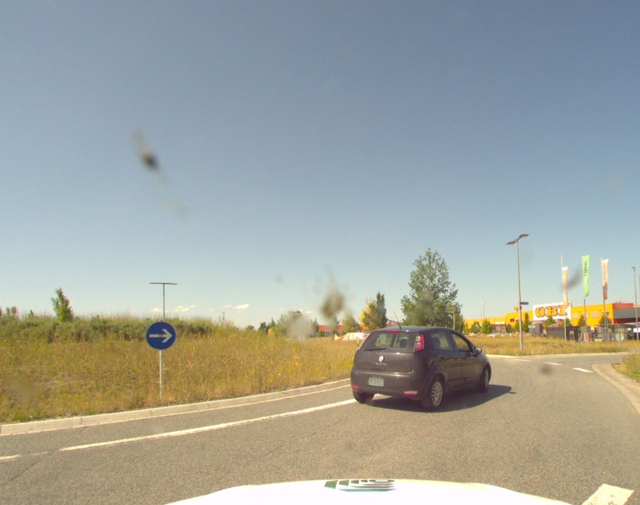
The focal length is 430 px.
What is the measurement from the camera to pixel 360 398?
7.85m

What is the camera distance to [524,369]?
13575 millimetres

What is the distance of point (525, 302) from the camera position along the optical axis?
24958 millimetres

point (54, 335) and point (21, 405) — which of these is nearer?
point (21, 405)

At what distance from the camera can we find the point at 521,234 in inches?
973

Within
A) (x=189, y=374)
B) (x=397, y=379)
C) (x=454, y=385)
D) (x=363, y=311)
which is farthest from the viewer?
(x=363, y=311)

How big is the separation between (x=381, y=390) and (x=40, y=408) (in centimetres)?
620

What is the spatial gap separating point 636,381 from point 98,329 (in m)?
15.5

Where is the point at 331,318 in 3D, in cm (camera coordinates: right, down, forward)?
(238, 1208, 7765)

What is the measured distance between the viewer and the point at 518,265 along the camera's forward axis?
82.6 feet

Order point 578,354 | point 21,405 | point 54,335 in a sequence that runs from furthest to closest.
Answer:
point 578,354, point 54,335, point 21,405

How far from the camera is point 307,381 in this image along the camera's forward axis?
10090mm

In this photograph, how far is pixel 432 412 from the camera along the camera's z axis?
6.85m

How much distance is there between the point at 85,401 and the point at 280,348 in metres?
7.62

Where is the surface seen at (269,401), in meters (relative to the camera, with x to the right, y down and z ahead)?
(-0.98, 2.90, 8.19)

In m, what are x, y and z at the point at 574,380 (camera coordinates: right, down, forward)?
(6.64, 3.26, 10.30)

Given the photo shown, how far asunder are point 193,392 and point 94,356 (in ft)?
12.8

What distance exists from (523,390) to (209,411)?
21.6 ft

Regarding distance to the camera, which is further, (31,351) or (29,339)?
(29,339)

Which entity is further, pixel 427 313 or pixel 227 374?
pixel 427 313

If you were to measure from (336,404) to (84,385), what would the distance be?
5654 millimetres

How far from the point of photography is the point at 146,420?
6.80 metres

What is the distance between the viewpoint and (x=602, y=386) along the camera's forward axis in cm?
918
